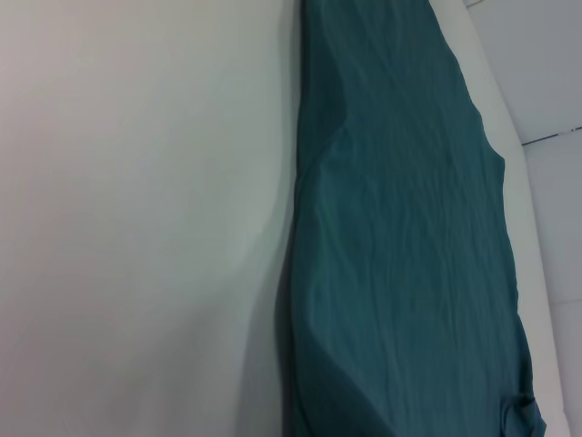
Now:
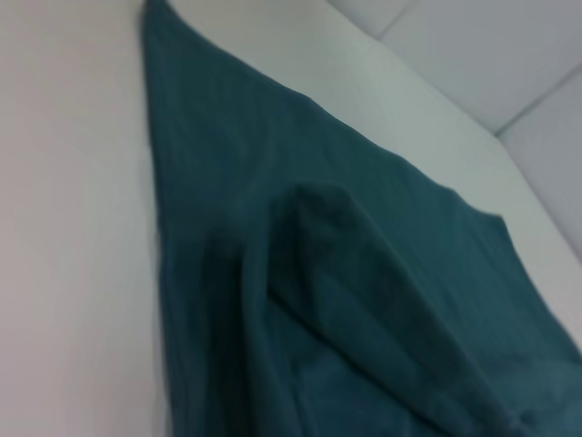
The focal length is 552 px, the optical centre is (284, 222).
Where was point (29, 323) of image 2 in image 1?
[229, 69]
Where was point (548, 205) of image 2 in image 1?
[539, 224]
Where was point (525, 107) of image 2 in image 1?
[558, 133]
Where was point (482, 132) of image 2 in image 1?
[513, 137]
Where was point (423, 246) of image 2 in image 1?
[455, 192]
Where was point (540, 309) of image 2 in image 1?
[512, 291]
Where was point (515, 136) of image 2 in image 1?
[538, 153]
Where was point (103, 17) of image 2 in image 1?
out of view
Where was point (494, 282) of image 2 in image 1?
[489, 251]
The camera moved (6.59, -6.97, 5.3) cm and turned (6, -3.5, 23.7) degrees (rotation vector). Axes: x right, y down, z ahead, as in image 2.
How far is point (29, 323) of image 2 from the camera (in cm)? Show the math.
In image 1: (229, 69)
Lens distortion: small
Corrected for the turn = (229, 69) rotated by (-6, 3.5, -23.7) degrees = (219, 156)
Parallax in x = 219 - 29 = 190 px
Pixels from centre = 219 - 284 = -65 px
Depth = (focal length * move right - pixels from centre * move ahead) / parallax = (552 * 6.59 - (-65) * 5.3) / 190 = (3637.68 - (-344.5)) / 190 = 3982.18 / 190 = 21.0 cm
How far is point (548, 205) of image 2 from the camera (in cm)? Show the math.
In image 1: (539, 224)
Lens distortion: small
Corrected for the turn = (539, 224) rotated by (-6, 3.5, -23.7) degrees = (569, 169)
Parallax in y = 169 - 205 = -36 px
Pixels from centre = 169 - 222 = -53 px
Depth = (focal length * move down - pixels from centre * move ahead) / parallax = (552 * (-6.97) - (-53) * 5.3) / (-36) = (-3847.44 - (-280.9)) / (-36) = -3566.54 / (-36) = 99.1 cm
